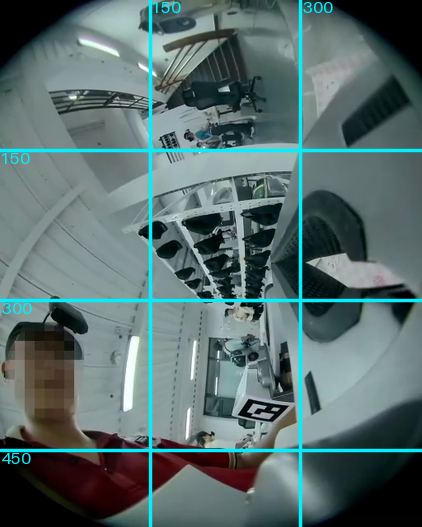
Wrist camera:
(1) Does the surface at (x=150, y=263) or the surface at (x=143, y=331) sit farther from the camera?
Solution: surface at (x=150, y=263)
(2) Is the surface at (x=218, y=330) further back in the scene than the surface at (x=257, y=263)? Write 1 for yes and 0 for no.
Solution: 1
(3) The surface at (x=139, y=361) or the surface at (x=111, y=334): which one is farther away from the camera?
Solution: surface at (x=139, y=361)
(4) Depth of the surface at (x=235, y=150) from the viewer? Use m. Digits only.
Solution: 0.84
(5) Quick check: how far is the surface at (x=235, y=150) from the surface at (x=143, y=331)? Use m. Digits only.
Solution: 2.83
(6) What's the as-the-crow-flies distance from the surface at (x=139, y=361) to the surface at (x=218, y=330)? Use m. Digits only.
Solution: 3.54
